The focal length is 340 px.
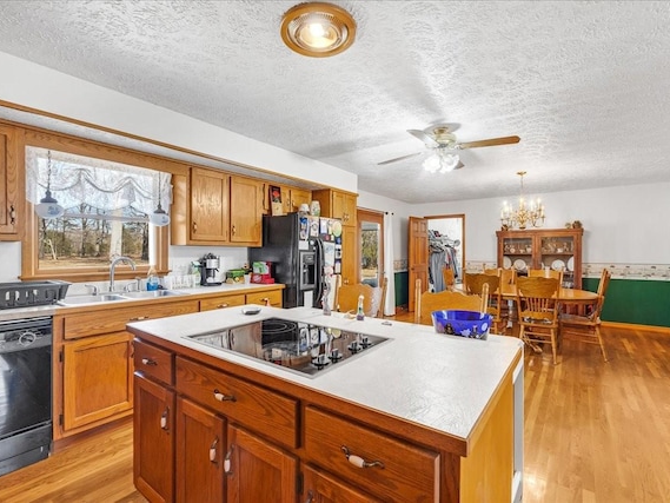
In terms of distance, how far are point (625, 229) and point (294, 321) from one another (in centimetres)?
594

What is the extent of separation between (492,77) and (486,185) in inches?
133

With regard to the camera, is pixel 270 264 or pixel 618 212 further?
pixel 618 212

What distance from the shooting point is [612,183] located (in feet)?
16.2

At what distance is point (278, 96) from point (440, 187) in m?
3.59

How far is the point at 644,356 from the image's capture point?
3770 millimetres

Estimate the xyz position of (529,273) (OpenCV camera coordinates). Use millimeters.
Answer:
(2982, 343, 5069)

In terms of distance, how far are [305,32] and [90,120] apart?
5.23 ft

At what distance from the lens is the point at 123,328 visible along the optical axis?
2.44 metres

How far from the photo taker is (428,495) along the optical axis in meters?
0.72

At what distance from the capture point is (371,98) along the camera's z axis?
2315 mm

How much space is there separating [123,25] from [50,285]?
163cm

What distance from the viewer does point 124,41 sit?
1.79 m

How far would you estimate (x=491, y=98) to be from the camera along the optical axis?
2274mm

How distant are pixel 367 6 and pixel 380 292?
159 cm

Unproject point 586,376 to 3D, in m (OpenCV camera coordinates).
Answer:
(2.48, 1.23, 3.23)

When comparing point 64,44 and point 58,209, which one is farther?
point 58,209

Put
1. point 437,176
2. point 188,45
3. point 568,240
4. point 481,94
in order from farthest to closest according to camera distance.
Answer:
point 568,240 > point 437,176 > point 481,94 > point 188,45

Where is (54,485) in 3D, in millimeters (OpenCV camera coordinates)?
(-1492, 1253, 1885)

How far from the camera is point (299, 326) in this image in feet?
5.26

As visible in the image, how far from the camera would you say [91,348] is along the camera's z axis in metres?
2.29

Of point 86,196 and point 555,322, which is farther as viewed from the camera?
point 555,322

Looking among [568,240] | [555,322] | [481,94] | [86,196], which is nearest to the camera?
[481,94]
